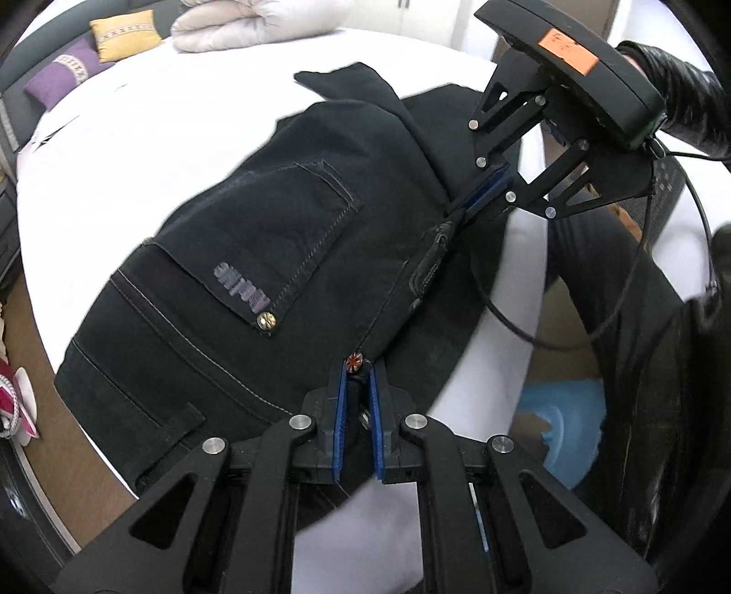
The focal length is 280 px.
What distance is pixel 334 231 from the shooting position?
0.493 feet

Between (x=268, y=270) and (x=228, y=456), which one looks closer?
(x=228, y=456)

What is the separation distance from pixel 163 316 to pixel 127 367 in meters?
0.030

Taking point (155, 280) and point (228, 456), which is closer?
point (228, 456)

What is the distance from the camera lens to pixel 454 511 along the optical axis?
0.041 metres

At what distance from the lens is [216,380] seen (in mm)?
106

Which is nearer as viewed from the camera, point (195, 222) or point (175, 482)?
point (175, 482)

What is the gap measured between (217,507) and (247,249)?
0.113m

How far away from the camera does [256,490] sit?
0.150 feet

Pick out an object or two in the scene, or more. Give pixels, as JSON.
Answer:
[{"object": "cable", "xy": [512, 328]}, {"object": "white bed", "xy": [136, 136]}, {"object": "black sleeve", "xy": [685, 104]}, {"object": "folded white duvet", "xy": [256, 22]}]

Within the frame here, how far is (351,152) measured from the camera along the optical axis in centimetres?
17.8

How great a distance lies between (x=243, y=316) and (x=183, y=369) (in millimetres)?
37

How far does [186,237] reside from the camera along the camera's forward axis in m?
0.118

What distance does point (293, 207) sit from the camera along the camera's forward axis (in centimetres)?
14.4

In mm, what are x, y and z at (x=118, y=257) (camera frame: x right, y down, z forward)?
(-160, -29, 135)

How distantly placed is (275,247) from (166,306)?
0.062 metres

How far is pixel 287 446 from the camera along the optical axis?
0.061m

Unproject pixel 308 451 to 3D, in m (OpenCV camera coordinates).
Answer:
(-0.013, 0.038, 0.064)
